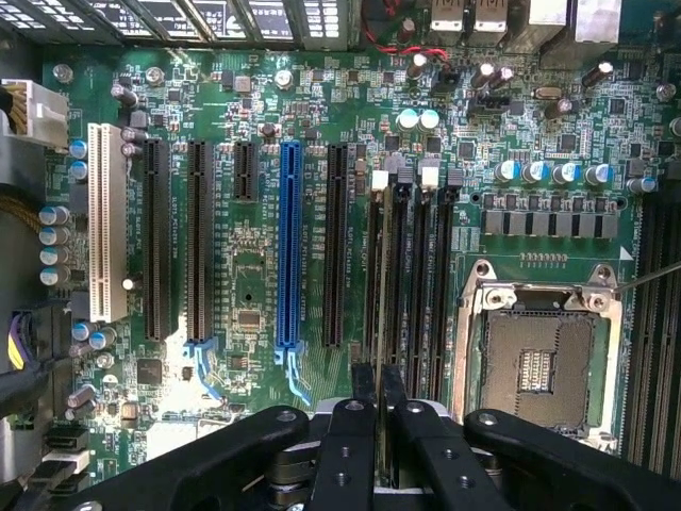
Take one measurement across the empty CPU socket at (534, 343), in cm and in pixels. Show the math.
Real span ≈ 7.4 cm
Edges: (460, 338), (617, 349)
Apparent span = √((617 - 460)² + (349 - 338)²) = 157 px
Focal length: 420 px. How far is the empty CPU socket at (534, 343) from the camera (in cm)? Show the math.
Distance = focal length · real span / apparent span = 420 · 7.4 / 157 = 19.8 cm
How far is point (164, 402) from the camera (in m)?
0.198
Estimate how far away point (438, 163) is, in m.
0.182
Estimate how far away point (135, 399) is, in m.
0.198
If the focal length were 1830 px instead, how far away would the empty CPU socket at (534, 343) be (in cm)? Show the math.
Distance = focal length · real span / apparent span = 1830 · 7.4 / 157 = 86.3 cm
